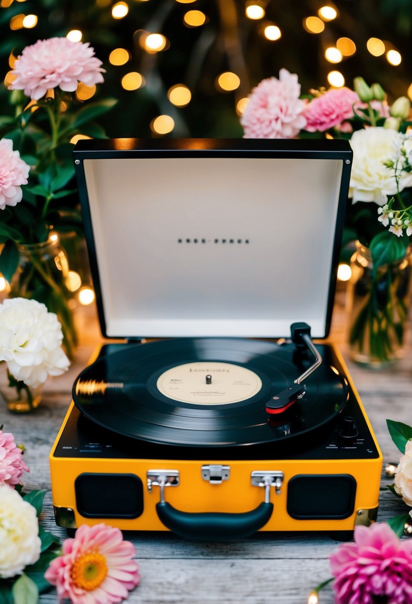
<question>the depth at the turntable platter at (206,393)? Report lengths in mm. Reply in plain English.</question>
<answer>The estimated depth of the turntable platter at (206,393) from the camera is 1033 mm.</answer>
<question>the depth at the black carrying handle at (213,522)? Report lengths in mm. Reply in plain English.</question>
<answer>The estimated depth of the black carrying handle at (213,522) from the camera is 912 mm.</answer>
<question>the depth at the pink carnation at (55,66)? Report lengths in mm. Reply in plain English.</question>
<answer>The estimated depth of the pink carnation at (55,66) from the camera is 1084 mm.</answer>
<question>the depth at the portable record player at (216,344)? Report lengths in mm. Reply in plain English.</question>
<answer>The estimated depth of the portable record player at (216,344) from the camera is 1144 mm.</answer>
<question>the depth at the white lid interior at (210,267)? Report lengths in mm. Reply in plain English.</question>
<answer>The estimated depth of the white lid interior at (210,267) from the camera is 1188 mm.</answer>
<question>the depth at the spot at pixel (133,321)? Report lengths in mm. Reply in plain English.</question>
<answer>The estimated depth of the spot at pixel (133,321) from the camera is 1224 mm.</answer>
